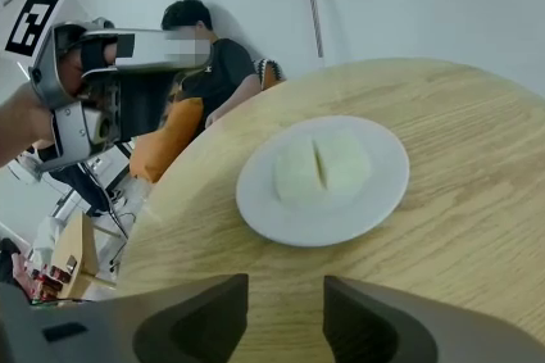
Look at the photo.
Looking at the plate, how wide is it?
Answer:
Roughly 15.2 centimetres
